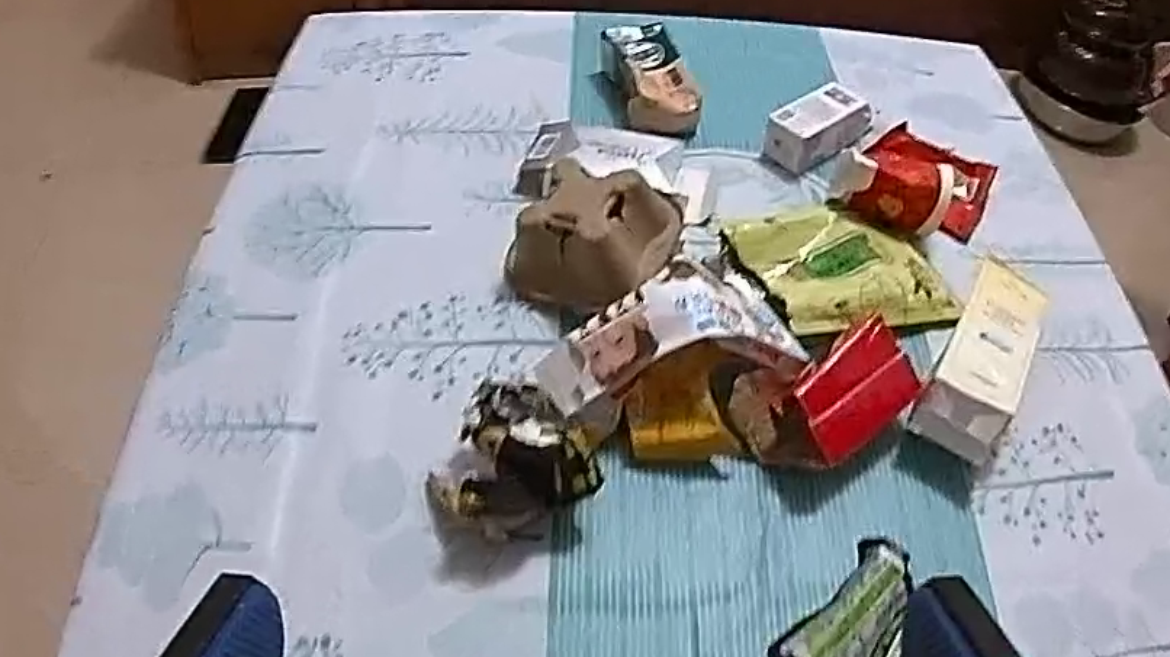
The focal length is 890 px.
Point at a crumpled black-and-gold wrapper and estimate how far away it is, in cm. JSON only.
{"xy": [514, 460], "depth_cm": 41.0}
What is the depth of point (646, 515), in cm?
45.0
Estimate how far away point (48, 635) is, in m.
1.011
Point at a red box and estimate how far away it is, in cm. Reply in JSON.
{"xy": [851, 387], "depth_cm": 45.5}
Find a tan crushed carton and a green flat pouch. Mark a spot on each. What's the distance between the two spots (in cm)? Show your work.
Tan crushed carton: pixel (590, 228), depth ≈ 51.2 cm
Green flat pouch: pixel (833, 271), depth ≈ 54.8 cm
Offset in the image plane ≈ 15.5 cm
Depth offset = 54.8 - 51.2 = 3.6 cm
Total distance = sqrt(offset in the image plane^2 + depth offset^2) = sqrt(15.5^2 + 3.6^2) = 15.9 cm
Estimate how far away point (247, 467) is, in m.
0.454
